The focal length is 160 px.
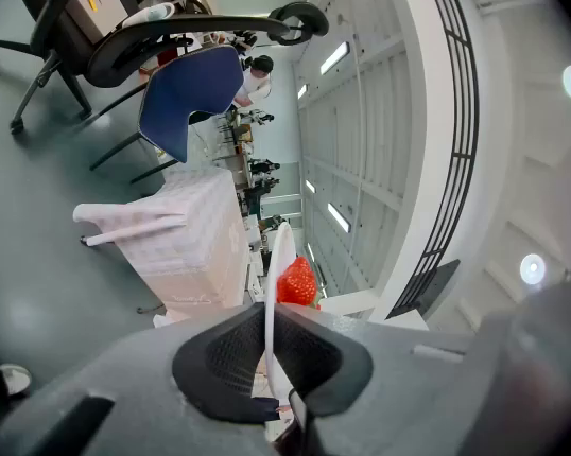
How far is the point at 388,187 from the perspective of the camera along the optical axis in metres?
2.18

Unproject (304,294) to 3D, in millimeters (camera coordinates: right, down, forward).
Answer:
(15, 52, 120)

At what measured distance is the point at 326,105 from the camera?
134.96 inches

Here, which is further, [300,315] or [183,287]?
[183,287]

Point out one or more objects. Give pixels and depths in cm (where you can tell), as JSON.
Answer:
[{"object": "plate", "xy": [275, 266]}, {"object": "strawberries", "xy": [295, 284], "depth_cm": 12.0}]

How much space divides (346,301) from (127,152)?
312.4 centimetres

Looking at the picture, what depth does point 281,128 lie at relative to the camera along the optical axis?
4880 mm

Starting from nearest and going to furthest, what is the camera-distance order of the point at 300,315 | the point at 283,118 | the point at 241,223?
1. the point at 300,315
2. the point at 241,223
3. the point at 283,118

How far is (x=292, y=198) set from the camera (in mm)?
5939

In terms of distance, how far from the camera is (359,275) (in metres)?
3.40

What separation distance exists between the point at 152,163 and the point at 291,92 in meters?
5.29

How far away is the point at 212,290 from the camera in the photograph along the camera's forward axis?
0.52 meters

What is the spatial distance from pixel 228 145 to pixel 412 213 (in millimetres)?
4725

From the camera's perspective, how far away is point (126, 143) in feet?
1.47

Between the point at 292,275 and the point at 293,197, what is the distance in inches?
233.32

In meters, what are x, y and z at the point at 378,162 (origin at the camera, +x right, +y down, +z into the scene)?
(1.484, -1.019, 2.285)

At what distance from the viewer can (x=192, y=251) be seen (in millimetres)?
424

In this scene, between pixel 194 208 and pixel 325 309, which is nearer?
pixel 194 208
